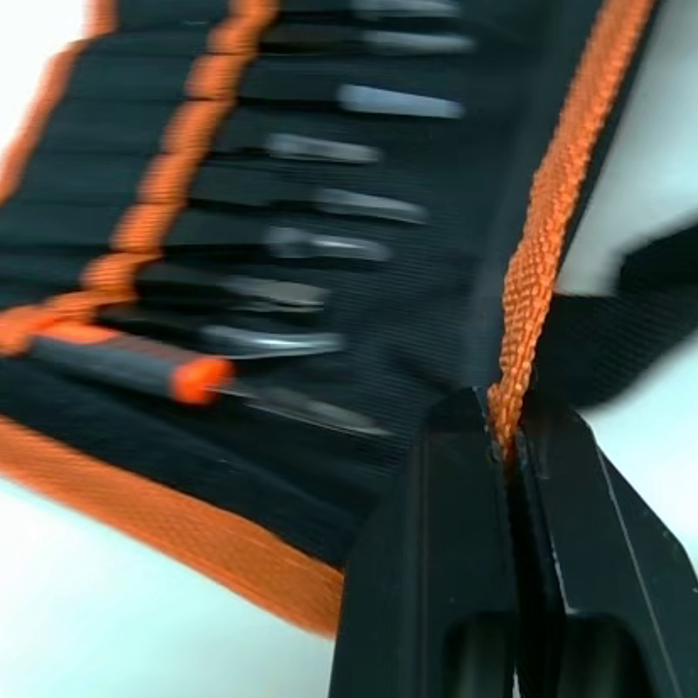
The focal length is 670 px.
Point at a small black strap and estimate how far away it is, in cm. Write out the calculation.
Pixel: (651, 299)
Edge pixels: (622, 258), (676, 346)
Size in the image = sqrt((676 - 622)^2 + (346 - 258)^2) = 103 px
Actual size: about 1.8 cm
Depth = focal length * actual size / size in the image = 670 * 1.8 / 103 = 11.7 cm
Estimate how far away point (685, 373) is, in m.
0.109
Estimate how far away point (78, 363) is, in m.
0.137
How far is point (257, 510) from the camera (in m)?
0.111
